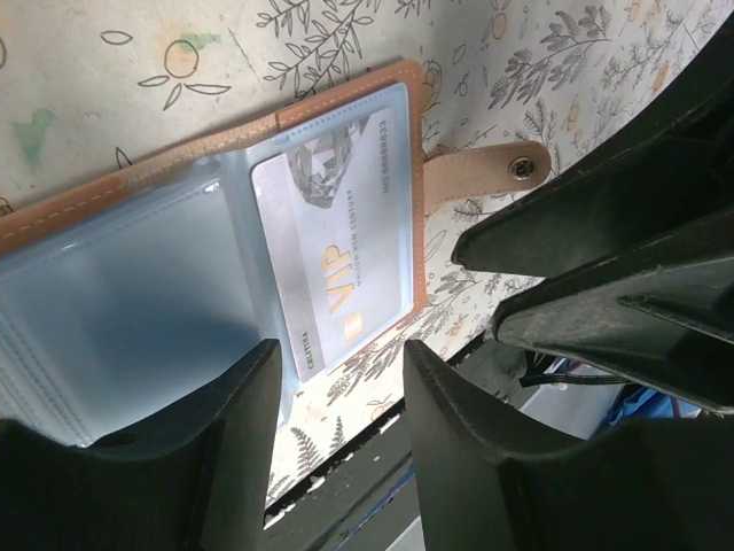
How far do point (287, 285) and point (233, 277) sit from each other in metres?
0.022

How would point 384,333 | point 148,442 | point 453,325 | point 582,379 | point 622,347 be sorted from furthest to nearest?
point 582,379, point 453,325, point 384,333, point 622,347, point 148,442

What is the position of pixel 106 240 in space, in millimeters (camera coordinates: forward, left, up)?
(102, 55, 7)

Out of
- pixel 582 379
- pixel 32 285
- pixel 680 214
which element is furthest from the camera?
pixel 582 379

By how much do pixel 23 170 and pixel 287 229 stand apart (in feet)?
0.214

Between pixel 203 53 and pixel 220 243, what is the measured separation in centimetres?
4.5

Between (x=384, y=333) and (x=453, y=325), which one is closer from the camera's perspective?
(x=384, y=333)

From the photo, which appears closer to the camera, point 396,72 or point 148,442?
point 148,442

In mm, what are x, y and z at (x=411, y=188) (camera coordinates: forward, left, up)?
(178, -16, 31)

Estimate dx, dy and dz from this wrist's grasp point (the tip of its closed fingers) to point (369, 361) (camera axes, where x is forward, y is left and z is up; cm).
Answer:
(7.2, -0.8, -1.8)

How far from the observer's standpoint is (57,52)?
94 mm

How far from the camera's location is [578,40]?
0.242 meters

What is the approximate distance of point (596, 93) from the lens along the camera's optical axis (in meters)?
0.281

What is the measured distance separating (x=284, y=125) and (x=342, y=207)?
0.034 m

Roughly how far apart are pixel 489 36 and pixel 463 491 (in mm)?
174

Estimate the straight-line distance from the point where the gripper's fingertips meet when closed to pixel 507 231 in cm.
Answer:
6.6

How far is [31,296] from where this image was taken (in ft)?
0.315

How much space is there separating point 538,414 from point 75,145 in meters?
0.450

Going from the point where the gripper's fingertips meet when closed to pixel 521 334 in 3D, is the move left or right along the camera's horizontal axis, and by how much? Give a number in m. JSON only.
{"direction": "right", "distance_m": 0.051}

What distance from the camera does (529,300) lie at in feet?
0.453

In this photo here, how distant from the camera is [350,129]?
0.145 metres

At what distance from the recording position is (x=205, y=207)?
0.119 meters

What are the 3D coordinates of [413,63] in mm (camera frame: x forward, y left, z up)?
(159, -15, 68)

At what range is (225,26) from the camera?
0.116 meters

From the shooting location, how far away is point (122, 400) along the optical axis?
0.120 metres

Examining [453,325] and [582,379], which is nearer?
[453,325]

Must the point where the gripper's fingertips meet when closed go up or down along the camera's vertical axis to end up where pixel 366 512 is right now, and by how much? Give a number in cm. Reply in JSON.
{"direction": "down", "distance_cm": 11.4}
